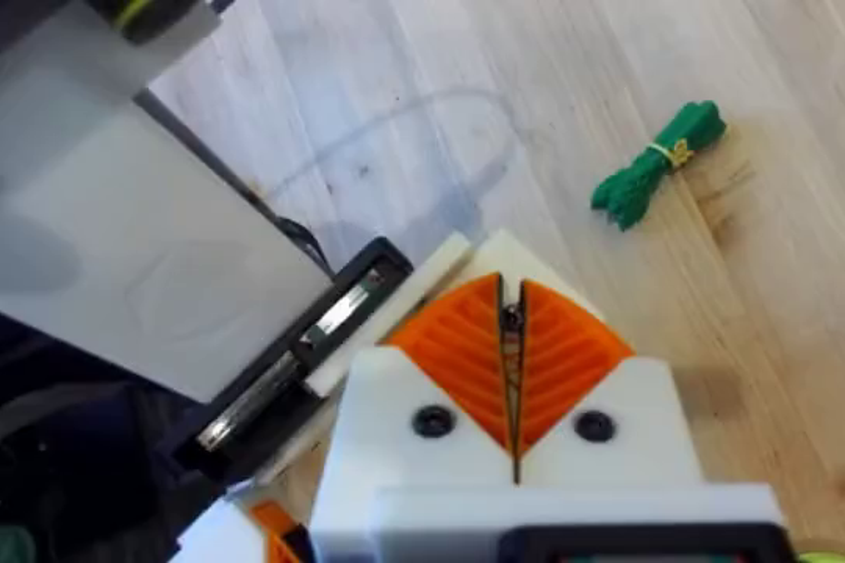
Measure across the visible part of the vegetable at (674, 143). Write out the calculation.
Actual size ~ 10.0 cm
Opposite edges: (605, 217), (714, 102)
Apparent size = sqrt((714 - 605)**2 + (217 - 102)**2) = 158 px
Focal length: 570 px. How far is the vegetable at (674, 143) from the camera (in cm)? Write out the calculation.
Distance = focal length * actual size / apparent size = 570 * 10.0 / 158 = 36.1 cm
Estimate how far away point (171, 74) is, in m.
0.42
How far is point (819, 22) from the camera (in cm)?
39.5
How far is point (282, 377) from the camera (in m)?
0.19
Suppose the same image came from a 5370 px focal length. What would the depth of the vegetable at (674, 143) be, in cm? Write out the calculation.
Distance = focal length * actual size / apparent size = 5370 * 10.0 / 158 = 339.9 cm
